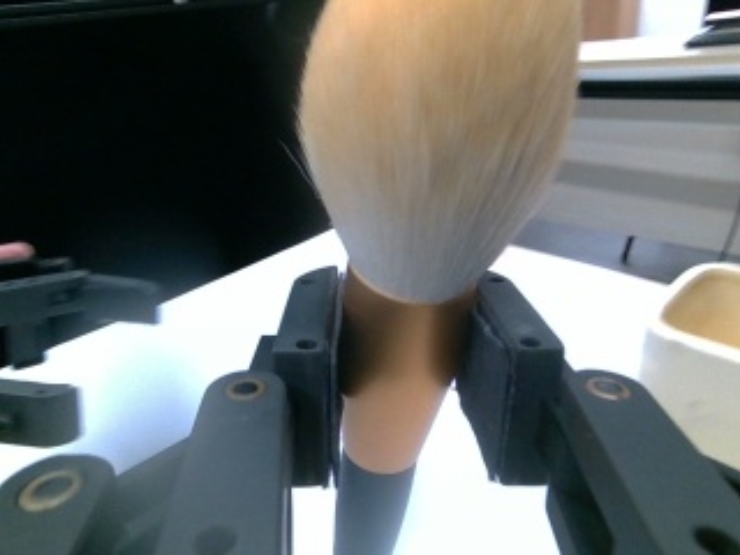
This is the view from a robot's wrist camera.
The spot at (419, 227) is how far from the camera? Reply in plain English.
Answer: I'd say 7.2 centimeters.
Which object, the spot at (720, 225) or the spot at (368, 253), has more distance to the camera? Reply in plain English.
Answer: It would be the spot at (720, 225).
How far does the camera sit from the spot at (713, 352)? Reply in plain English.
Answer: It's 20.6 centimeters away.
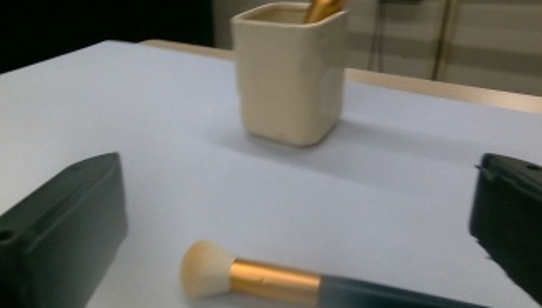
The spot at (507, 115) is how far from the camera? Reply in plain English.
Answer: I'd say 35.6 centimeters.
Which object, the spot at (193, 70) or the spot at (511, 292), has more distance to the camera? Reply in plain English.
Answer: It would be the spot at (193, 70).
How far does the camera sit from the spot at (443, 49)? Reply in plain English.
Answer: It's 139.4 centimeters away.
